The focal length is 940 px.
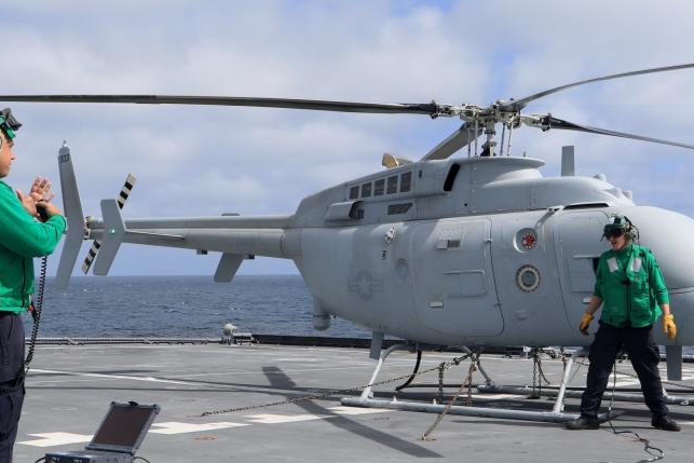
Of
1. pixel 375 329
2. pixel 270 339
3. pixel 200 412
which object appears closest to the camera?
pixel 200 412

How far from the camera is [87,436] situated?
9358 mm

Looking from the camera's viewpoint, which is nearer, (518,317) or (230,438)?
(230,438)

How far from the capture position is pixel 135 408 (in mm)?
6380

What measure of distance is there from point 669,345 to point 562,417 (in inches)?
61.9

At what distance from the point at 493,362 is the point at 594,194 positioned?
31.0 feet

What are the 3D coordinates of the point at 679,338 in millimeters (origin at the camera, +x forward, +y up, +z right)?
(10628, -1217, 3787)

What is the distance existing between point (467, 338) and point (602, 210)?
2.48 meters

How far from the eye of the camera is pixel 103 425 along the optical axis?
6433 mm

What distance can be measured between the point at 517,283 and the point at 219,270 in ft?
23.4

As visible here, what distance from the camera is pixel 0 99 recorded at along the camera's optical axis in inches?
450

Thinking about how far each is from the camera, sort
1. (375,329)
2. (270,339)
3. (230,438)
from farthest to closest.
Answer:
(270,339), (375,329), (230,438)

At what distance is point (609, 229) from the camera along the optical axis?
1025cm

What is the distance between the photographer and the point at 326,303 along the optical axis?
14235 mm

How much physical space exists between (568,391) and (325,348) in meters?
12.8

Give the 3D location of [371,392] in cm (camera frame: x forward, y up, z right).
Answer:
(1245, -212, 33)

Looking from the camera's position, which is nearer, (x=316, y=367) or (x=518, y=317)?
(x=518, y=317)

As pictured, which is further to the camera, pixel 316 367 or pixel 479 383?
pixel 316 367

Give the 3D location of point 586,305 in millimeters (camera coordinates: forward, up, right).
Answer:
(11013, -878, 2824)

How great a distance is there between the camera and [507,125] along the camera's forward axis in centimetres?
1229

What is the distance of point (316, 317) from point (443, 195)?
357cm

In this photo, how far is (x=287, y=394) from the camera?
44.5ft

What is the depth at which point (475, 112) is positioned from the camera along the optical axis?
12296 mm
